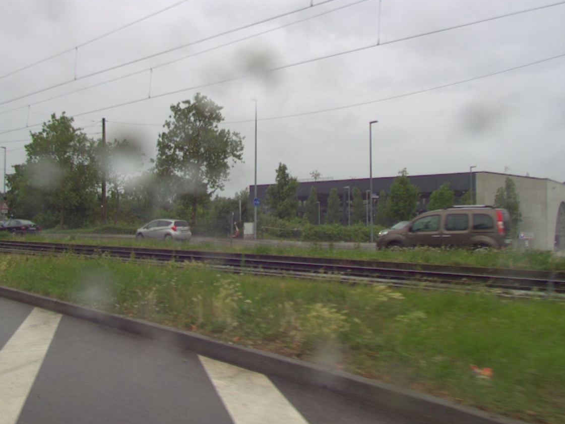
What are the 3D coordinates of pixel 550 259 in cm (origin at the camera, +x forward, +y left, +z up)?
(1245, -603, -105)

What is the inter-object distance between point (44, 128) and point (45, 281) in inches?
2008

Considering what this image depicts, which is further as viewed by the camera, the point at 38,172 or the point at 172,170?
the point at 38,172

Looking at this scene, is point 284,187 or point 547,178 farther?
point 547,178

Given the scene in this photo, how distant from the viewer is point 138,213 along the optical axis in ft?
202

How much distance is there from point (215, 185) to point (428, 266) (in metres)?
27.3

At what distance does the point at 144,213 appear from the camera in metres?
61.8

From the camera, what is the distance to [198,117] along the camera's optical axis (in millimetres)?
39073

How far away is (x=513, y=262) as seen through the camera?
1266 cm

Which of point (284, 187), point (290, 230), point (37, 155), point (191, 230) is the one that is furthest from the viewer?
point (37, 155)

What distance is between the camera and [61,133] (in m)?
53.5

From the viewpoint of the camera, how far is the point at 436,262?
13606 mm

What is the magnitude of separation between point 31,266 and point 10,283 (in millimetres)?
926

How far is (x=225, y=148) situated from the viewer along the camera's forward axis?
3967cm

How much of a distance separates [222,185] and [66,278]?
31128mm

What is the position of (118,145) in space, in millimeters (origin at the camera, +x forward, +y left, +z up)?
(44731, 15086, 5934)

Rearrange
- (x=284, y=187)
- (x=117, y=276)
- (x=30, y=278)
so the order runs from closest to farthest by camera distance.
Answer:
(x=117, y=276), (x=30, y=278), (x=284, y=187)

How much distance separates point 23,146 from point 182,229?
107ft

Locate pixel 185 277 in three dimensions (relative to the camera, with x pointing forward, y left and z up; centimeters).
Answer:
(810, 159, -103)

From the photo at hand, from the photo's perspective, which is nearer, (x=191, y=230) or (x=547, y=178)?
(x=191, y=230)

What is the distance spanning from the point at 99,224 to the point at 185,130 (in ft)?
58.1

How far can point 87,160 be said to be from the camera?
2142 inches

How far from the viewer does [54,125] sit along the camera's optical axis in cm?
5382
